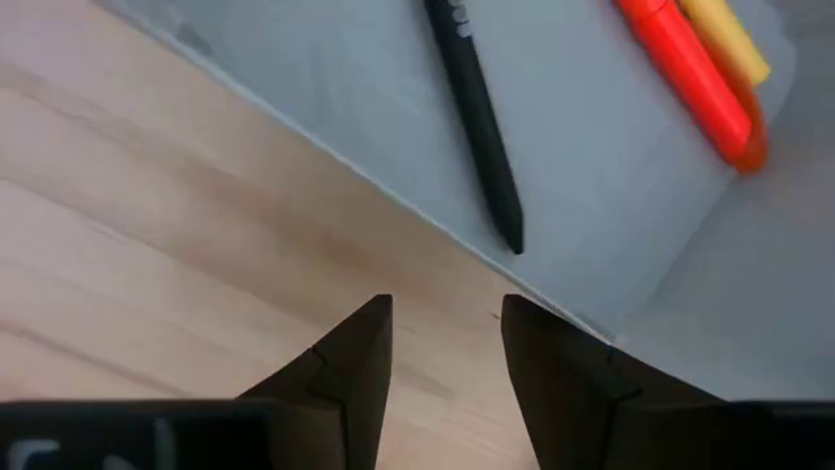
From the current fingertip position, the black pen @ <476, 124> is reached by moving 0.8cm right, 4.3cm up and 3.2cm forward.
The distance separating the orange marker @ <690, 78> from the fingertips is 10.7cm.
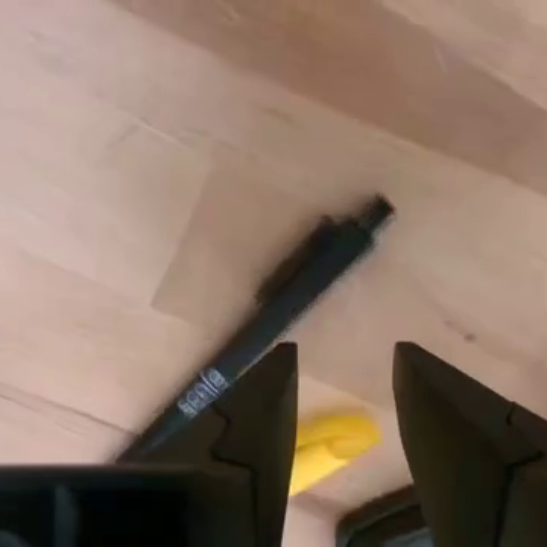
The distance separating the black pen @ <278, 322> from the fingertips is 3.0cm.
